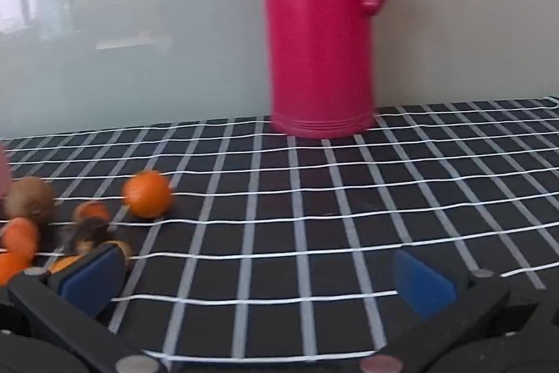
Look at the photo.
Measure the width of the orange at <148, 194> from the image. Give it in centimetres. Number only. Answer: 4.1
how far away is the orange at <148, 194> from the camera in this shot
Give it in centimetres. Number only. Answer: 32.6
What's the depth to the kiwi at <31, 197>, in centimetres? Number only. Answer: 30.7
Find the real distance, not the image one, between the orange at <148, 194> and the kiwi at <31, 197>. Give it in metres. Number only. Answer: 0.103
